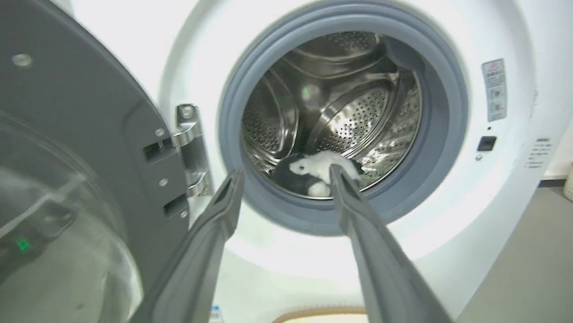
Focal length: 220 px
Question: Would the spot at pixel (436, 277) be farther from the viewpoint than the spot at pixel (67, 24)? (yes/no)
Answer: yes

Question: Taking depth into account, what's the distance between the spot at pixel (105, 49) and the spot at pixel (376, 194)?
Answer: ~0.426 m

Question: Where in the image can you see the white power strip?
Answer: not in this picture

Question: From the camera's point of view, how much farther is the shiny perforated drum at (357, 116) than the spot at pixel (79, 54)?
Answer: ~0.483 m

